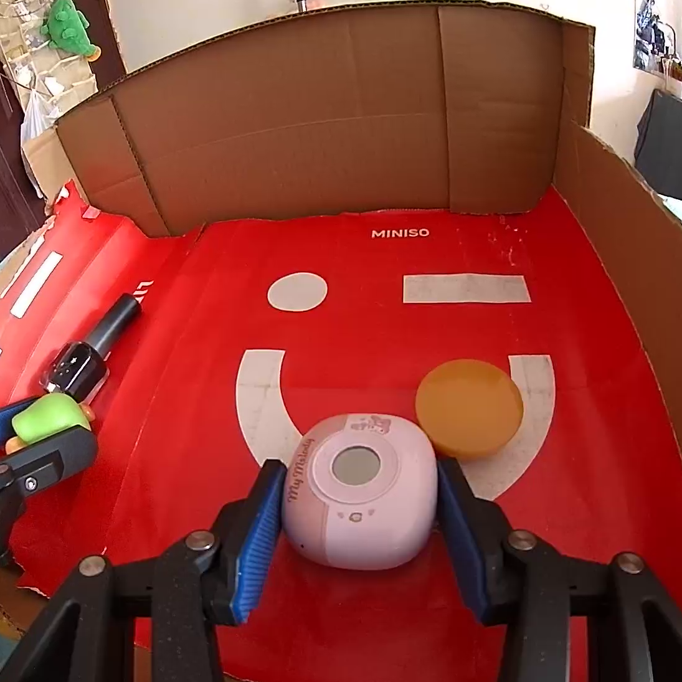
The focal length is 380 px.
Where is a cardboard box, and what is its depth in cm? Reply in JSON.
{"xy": [459, 106], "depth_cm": 16.9}
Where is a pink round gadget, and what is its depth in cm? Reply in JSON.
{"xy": [359, 505], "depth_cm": 9.7}
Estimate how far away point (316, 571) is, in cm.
11.2
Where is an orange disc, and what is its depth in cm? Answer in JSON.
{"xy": [469, 407], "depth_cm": 12.4}
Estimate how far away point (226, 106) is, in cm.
17.9
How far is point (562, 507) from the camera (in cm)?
11.2
